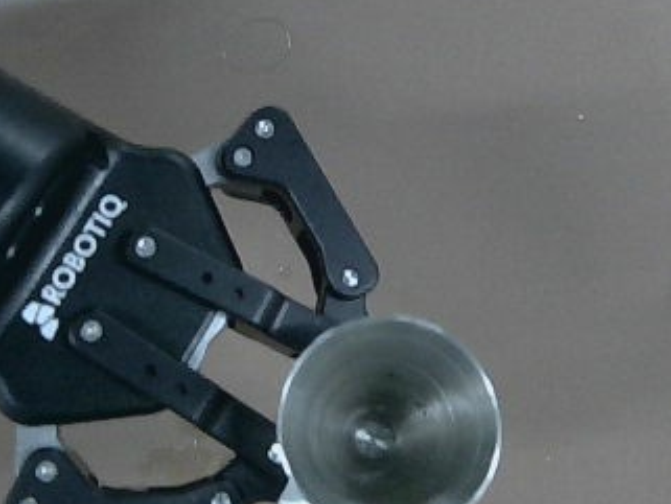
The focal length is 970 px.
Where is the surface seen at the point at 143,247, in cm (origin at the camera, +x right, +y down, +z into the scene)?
(-5.0, -0.1, 24.9)

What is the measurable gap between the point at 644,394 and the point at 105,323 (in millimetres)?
287

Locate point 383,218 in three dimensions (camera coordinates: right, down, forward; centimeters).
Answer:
(2.5, -1.8, 50.7)

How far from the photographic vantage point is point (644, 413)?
0.441 m

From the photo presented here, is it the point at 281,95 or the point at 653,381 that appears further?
the point at 281,95

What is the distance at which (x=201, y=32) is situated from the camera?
58.5cm

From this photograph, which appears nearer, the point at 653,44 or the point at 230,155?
the point at 230,155

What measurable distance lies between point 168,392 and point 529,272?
0.906 feet

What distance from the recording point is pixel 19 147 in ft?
0.766

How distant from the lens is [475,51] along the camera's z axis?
21.65 inches

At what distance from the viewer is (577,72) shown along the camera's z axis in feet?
1.751

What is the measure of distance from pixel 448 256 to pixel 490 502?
125 mm

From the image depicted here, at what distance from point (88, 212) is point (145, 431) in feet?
0.792

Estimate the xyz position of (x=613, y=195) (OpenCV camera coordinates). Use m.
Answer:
(0.142, -0.029, 0.495)

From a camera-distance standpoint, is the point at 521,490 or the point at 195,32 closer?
the point at 521,490

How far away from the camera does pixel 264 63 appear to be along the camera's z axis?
1.859 ft

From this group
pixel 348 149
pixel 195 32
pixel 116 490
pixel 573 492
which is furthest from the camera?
pixel 195 32

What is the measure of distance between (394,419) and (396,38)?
1.165ft

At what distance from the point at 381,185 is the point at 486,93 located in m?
0.081

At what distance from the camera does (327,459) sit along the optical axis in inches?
9.39

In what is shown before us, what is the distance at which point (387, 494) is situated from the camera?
0.240m

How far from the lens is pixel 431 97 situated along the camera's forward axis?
539 millimetres

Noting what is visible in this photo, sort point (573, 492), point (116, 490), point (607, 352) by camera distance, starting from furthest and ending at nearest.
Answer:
1. point (607, 352)
2. point (573, 492)
3. point (116, 490)
